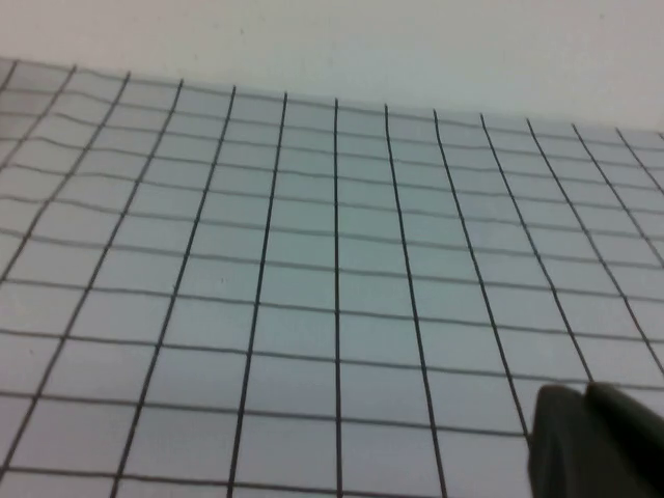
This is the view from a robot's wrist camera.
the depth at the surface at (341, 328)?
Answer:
Roughly 38.5 centimetres.
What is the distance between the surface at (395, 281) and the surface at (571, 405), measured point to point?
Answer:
The distance is about 32.4 centimetres.
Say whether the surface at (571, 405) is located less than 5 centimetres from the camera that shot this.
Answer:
No
